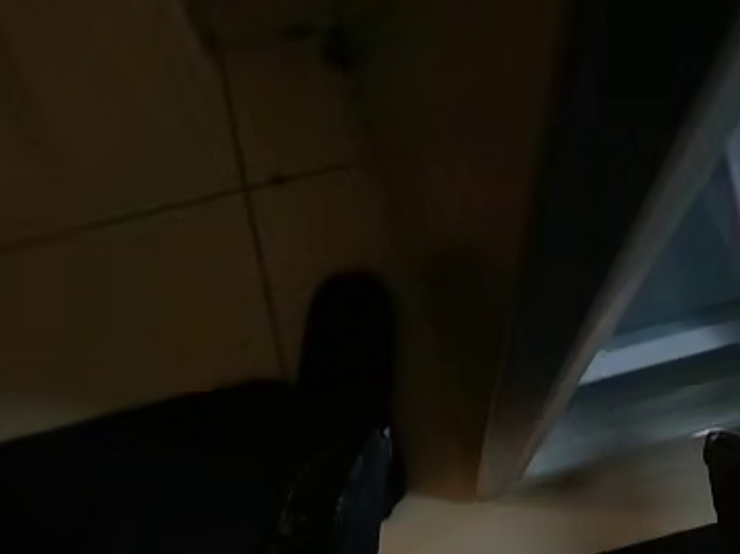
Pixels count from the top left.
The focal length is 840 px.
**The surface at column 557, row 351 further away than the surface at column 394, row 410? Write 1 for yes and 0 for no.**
0

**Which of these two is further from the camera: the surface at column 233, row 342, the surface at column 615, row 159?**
The surface at column 233, row 342

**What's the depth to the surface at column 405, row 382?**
71.7 cm

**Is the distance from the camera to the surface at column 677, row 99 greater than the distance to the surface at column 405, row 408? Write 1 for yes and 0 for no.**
0

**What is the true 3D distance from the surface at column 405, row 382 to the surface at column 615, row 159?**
58.8 cm

